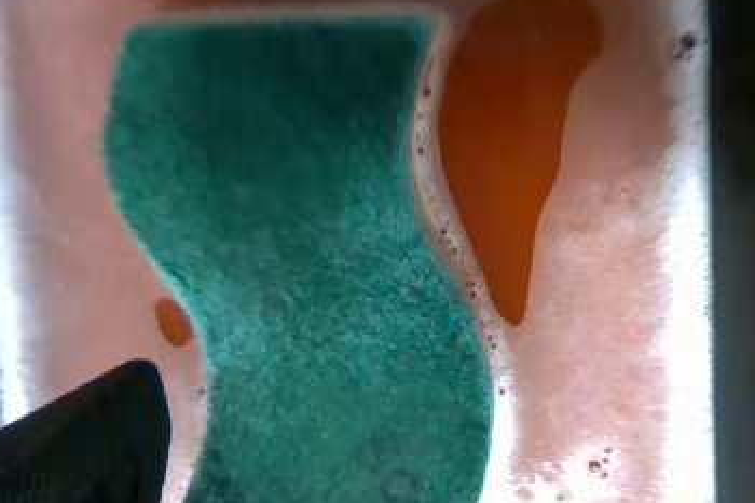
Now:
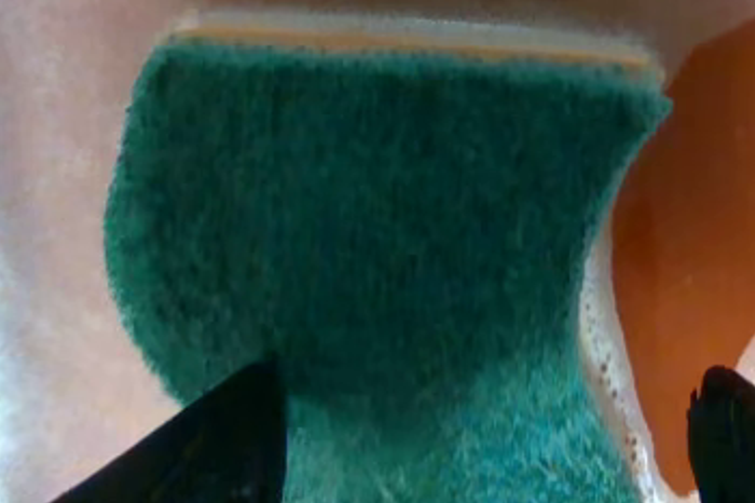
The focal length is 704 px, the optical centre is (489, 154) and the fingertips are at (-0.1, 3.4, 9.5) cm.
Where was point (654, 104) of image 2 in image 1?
[425, 34]
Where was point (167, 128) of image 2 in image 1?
[137, 74]
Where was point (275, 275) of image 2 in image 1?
[206, 157]
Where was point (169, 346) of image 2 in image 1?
[145, 217]
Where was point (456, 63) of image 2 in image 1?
[307, 21]
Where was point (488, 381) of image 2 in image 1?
[348, 221]
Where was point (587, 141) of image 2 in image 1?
[387, 58]
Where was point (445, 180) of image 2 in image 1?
[304, 89]
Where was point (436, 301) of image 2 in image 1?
[307, 166]
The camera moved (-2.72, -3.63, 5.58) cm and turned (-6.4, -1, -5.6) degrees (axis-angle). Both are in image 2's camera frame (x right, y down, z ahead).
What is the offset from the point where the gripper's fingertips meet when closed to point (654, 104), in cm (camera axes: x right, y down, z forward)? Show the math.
In image 1: (425, 34)
Lens distortion: small
With the camera's turn undone = (425, 34) rotated by (6.4, 1, 5.6) degrees = (452, -54)
Shift in x = 452 − 654 = -202 px
Pixels from centre = 452 − 489 = -37 px
Depth = (focal length × move right − pixels from centre × move ahead) ÷ shift = (704 × (-2.72) − (-37) × 5.58) ÷ (-202) = (-1914.88 − (-206.46)) ÷ (-202) = -1708.42 ÷ (-202) = 8.5 cm
Right of the camera = (x − centre x) × depth ÷ focal length = (654 − 489) × 8.5 ÷ 704 = 2.0 cm
Down from the camera = (y − centre y) × depth ÷ focal length = (104 − 154) × 8.5 ÷ 704 = -0.6 cm
From the fingertips = (right, down, depth) − fingertips = (2.0, -0.6, 8.5) − (-0.1, 3.4, 9.5) = (2.1, -4.0, -1.0) cm
Between the fingers? no
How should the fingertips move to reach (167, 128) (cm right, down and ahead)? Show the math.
In image 1: (137, 74)
Lens distortion: small
With the camera's turn undone = (137, 74) rotated by (6.4, 1, 5.6) degrees = (158, -40)
Shift in y = -40 − 128 = -168 px
Pixels from centre = -40 − 154 = -194 px
Depth = (focal length × move down − pixels from centre × move ahead) ÷ shift = (704 × (-3.63) − (-194) × 5.58) ÷ (-168) = (-2555.52 − (-1082.52)) ÷ (-168) = -1473 ÷ (-168) = 8.8 cm
Right of the camera = (x − centre x) × depth ÷ focal length = (167 − 489) × 8.8 ÷ 704 = -4.0 cm
Down from the camera = (y − centre y) × depth ÷ focal length = (128 − 154) × 8.8 ÷ 704 = -0.3 cm
From the fingertips = (right, down, depth) − fingertips = (-4.0, -0.3, 8.8) − (-0.1, 3.4, 9.5) = (-3.9, -3.7, -0.7) cm
Between the fingers? no
